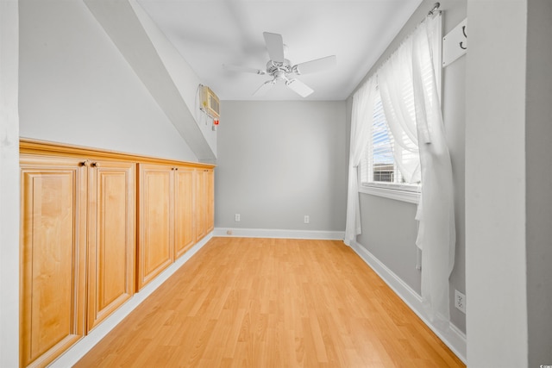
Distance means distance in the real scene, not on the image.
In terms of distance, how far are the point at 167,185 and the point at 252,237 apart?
6.32 feet

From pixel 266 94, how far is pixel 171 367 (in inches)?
131

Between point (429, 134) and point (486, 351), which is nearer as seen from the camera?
point (486, 351)

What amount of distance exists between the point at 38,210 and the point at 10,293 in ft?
1.56

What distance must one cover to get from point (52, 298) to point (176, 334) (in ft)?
2.34

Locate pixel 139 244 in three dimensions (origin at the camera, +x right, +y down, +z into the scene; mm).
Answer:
(-1038, 459, 1659)

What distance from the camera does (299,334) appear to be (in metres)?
1.41

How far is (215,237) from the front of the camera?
366 cm

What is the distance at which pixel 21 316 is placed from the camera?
88 centimetres

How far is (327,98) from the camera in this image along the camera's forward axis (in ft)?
11.7

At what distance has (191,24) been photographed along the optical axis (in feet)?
6.35

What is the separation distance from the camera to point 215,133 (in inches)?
144

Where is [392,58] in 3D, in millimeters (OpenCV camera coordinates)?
(1074, -1165, 2021)

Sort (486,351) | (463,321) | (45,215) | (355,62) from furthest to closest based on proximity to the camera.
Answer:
(355,62) → (463,321) → (45,215) → (486,351)

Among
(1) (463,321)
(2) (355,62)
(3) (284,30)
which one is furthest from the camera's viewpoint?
(2) (355,62)

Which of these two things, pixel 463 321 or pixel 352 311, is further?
pixel 352 311

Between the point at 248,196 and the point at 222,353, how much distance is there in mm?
2593

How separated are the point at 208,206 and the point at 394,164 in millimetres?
2505

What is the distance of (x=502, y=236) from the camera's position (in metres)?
0.62

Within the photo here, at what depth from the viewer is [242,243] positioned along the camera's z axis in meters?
3.34

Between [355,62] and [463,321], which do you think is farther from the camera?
[355,62]

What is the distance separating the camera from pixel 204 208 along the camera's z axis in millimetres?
3107

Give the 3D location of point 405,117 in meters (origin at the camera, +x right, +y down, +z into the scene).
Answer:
(1.03, -0.53, 1.73)
